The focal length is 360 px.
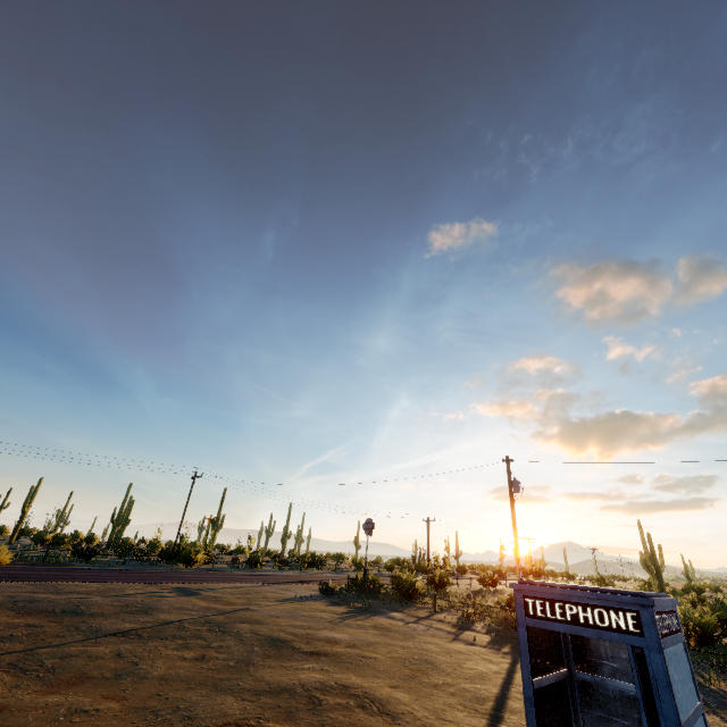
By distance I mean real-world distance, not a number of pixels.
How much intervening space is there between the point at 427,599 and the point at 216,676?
17.5 m

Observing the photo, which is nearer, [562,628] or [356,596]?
[562,628]

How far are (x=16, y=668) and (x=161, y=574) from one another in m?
19.7

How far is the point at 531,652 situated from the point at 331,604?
63.5ft

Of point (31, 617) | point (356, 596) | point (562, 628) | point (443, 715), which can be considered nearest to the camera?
point (562, 628)

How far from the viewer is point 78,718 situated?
20.0 ft

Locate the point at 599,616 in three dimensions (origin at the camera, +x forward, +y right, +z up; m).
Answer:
(2.71, 1.76, -1.89)

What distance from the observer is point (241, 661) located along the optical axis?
9477mm

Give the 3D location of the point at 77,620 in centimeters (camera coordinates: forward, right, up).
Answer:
(1195, -939, -846)

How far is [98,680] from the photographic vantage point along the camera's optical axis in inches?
302

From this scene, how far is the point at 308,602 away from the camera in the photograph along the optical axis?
1902 cm

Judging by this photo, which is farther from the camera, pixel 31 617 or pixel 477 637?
pixel 477 637

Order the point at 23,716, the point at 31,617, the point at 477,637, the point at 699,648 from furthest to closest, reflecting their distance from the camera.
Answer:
the point at 699,648, the point at 477,637, the point at 31,617, the point at 23,716

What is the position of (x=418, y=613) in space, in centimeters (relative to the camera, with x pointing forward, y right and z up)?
(1927, 292, -1328)

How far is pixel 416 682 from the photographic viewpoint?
9164mm

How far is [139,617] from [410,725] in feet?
36.1

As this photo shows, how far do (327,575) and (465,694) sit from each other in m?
33.5

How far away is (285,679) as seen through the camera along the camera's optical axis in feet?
27.6

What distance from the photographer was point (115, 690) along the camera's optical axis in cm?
732

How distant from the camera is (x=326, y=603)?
1928 centimetres

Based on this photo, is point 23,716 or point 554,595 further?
point 23,716

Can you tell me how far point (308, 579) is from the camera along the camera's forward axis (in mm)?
29953

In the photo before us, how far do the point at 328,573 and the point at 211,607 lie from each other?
2914 cm
